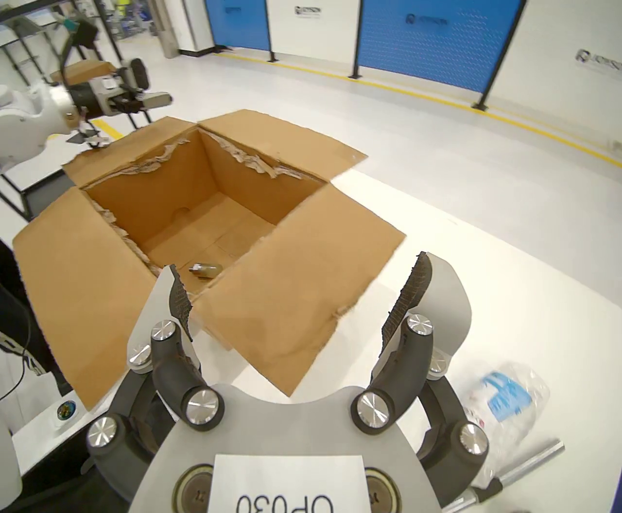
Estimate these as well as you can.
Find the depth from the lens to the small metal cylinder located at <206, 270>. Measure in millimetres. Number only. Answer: 416
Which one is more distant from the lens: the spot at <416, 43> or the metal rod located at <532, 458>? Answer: spot at <416, 43>
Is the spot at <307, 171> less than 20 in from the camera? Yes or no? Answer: Yes
